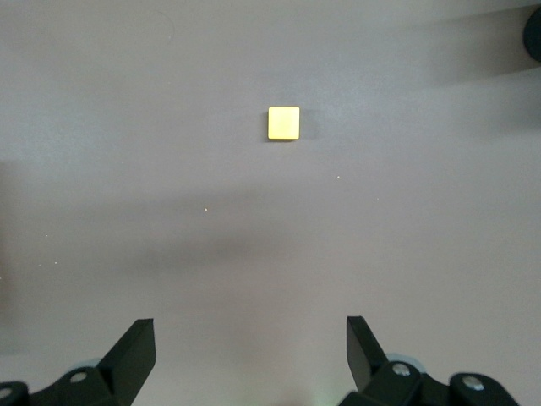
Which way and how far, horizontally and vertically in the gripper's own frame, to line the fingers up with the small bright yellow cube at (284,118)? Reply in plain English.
The alignment correction needed for the small bright yellow cube at (284,118) in the gripper frame is 0.033 m to the right and 0.154 m up.

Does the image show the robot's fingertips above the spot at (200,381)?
Yes.

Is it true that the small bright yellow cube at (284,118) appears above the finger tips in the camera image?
Yes.

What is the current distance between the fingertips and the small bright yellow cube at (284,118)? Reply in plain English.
From the fingertips, the distance to the small bright yellow cube at (284,118) comes to 0.412 m.

